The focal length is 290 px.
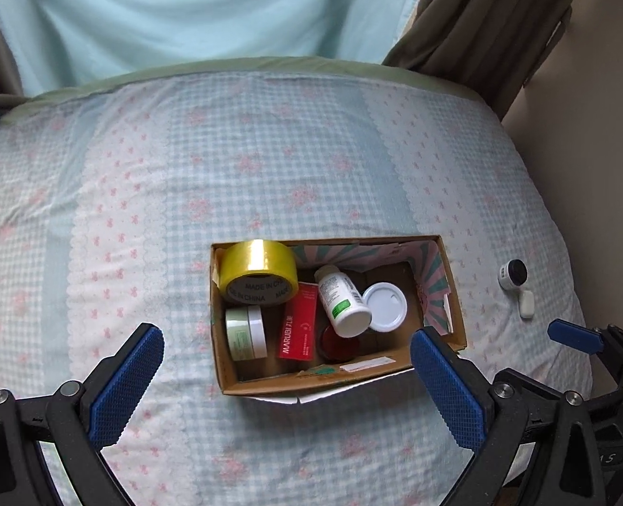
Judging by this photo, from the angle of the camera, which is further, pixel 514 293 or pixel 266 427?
pixel 514 293

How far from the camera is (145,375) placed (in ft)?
0.291

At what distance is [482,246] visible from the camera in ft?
1.750

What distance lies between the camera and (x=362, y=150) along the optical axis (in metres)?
0.550

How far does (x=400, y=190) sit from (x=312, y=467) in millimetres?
493

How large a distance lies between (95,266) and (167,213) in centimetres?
15.0

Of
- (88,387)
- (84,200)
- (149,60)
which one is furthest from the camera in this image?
(149,60)

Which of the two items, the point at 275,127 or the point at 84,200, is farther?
the point at 275,127

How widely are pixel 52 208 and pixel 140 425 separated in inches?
16.20

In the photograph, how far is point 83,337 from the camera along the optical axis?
331 millimetres

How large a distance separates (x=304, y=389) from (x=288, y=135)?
44.0cm

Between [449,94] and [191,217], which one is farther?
[449,94]

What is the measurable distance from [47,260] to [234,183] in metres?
0.368

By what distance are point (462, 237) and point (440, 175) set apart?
142 millimetres

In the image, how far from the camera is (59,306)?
0.335m

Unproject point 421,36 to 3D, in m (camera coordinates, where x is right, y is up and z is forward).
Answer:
(0.330, 0.612, 0.629)

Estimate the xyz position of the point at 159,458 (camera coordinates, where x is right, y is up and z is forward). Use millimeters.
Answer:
(-207, -295, 298)

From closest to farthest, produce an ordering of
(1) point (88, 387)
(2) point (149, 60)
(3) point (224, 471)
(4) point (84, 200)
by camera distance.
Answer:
1. (1) point (88, 387)
2. (3) point (224, 471)
3. (4) point (84, 200)
4. (2) point (149, 60)

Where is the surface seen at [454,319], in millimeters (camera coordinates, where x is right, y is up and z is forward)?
(201, -93, 370)

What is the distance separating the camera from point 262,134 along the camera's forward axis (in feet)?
1.700

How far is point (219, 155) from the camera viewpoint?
485 millimetres

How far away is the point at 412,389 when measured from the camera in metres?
0.410

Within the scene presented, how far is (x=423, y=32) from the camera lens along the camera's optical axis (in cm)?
61.5
